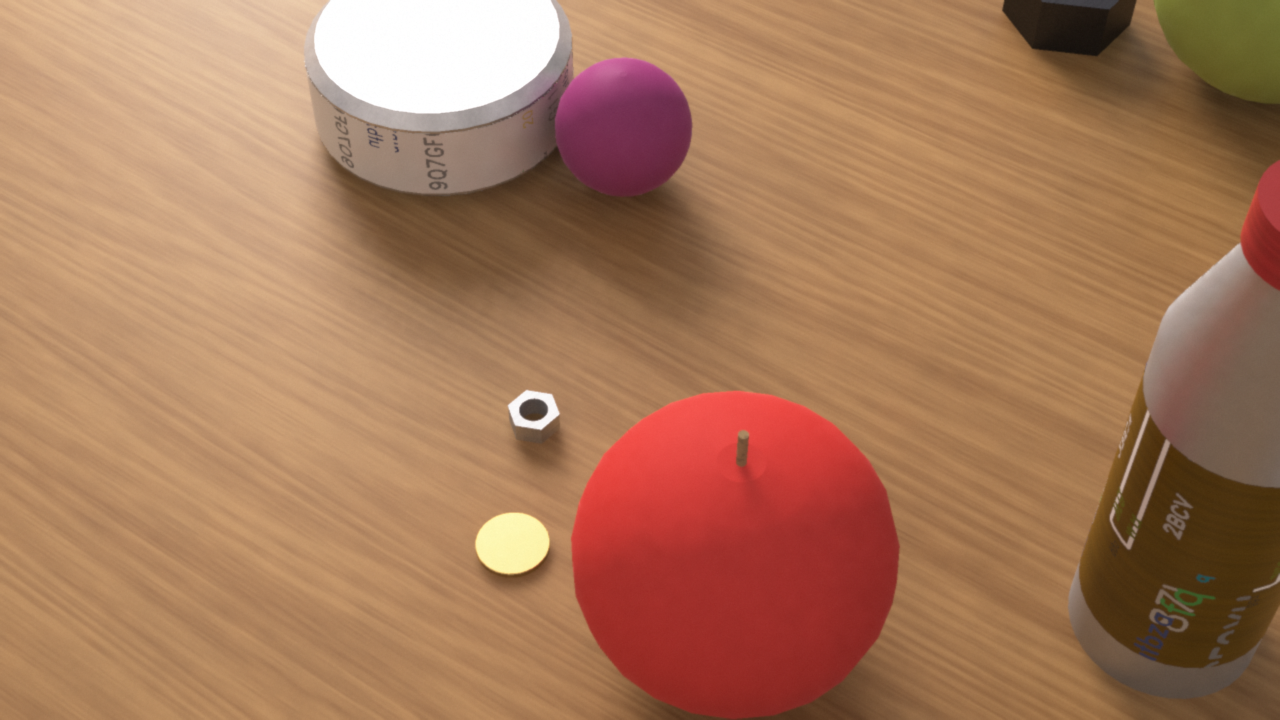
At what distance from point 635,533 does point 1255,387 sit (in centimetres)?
13.6

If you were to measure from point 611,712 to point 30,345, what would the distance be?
0.21 meters

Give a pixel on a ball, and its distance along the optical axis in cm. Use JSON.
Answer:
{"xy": [623, 127], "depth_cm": 52.7}

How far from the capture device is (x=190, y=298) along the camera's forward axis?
20.85 inches

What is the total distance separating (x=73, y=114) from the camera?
583mm

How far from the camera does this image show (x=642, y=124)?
527 millimetres

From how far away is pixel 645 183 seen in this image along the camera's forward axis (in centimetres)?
53.9

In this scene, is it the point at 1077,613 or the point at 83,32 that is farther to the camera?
the point at 83,32

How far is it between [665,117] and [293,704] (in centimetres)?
20.6

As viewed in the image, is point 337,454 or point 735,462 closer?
point 735,462

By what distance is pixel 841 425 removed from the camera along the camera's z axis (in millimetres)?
498

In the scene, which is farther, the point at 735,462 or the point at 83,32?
the point at 83,32

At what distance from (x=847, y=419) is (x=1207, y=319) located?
149mm

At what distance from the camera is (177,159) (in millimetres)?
569

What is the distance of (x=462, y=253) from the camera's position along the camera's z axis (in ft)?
1.78

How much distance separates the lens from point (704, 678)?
0.40 metres

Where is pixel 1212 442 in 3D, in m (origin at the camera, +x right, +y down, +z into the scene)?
(0.121, 0.017, 0.371)

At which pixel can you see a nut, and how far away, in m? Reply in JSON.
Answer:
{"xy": [532, 406], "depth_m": 0.499}

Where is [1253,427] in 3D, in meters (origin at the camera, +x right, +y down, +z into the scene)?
(0.127, 0.014, 0.363)
